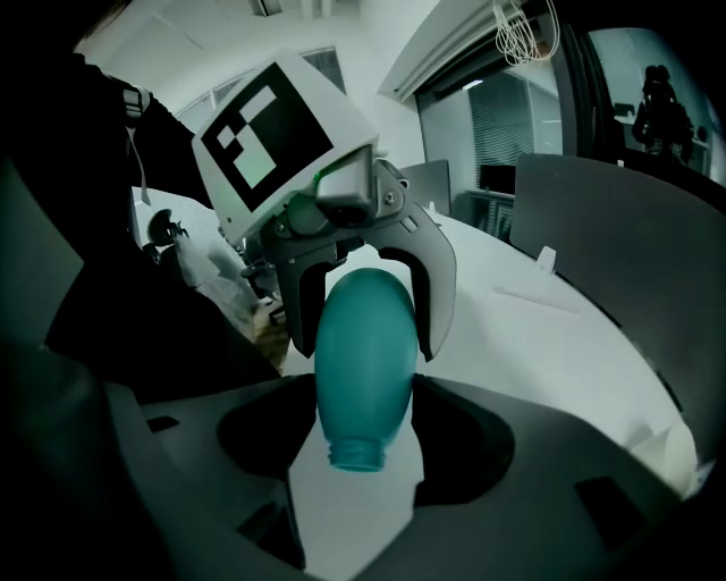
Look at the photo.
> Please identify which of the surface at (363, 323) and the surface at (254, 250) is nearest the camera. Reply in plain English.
Comparing how far the surface at (363, 323) and the surface at (254, 250) are from the camera, the nearer is the surface at (363, 323).
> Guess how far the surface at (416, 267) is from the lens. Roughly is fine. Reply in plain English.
The surface at (416, 267) sits 11 cm from the camera.
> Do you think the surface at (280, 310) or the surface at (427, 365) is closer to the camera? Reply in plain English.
Between the surface at (280, 310) and the surface at (427, 365), the one closer to the camera is the surface at (427, 365).
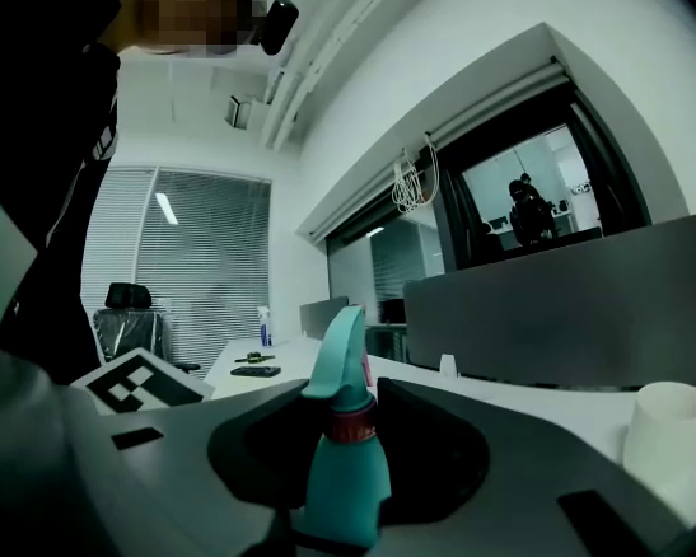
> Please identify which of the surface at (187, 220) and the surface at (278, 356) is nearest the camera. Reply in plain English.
Comparing how far the surface at (187, 220) and the surface at (278, 356) are from the camera, the nearer is the surface at (278, 356).
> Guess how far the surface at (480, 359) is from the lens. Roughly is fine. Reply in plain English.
The surface at (480, 359) sits 34 cm from the camera.
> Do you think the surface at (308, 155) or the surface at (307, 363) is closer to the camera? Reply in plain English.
Between the surface at (308, 155) and the surface at (307, 363), the one closer to the camera is the surface at (307, 363).
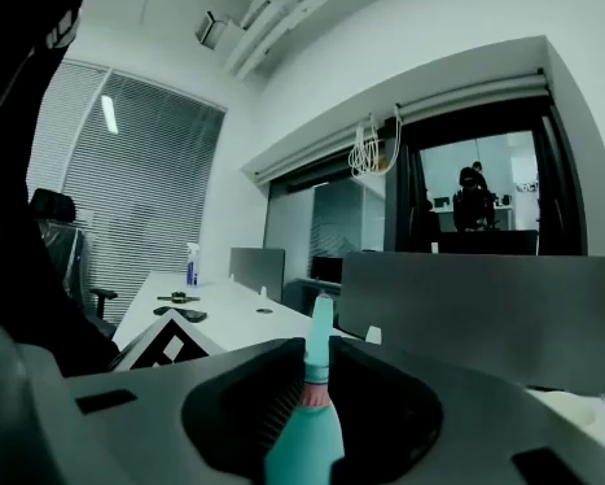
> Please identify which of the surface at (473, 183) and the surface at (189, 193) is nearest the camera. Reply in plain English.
Comparing how far the surface at (473, 183) and the surface at (189, 193) are from the camera, the nearer is the surface at (473, 183).
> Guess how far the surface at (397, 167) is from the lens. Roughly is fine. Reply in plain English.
The surface at (397, 167) sits 85 cm from the camera.
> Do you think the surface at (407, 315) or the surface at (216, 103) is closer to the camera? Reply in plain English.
Between the surface at (407, 315) and the surface at (216, 103), the one closer to the camera is the surface at (407, 315).
